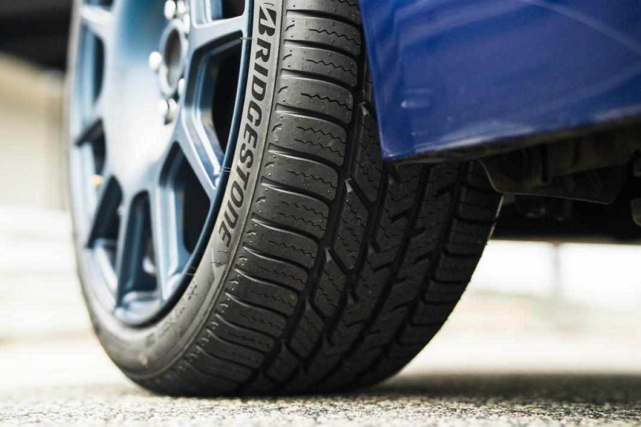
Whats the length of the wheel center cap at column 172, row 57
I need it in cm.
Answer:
approximately 7.0 cm
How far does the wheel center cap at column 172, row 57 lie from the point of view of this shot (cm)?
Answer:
approximately 106.3 cm
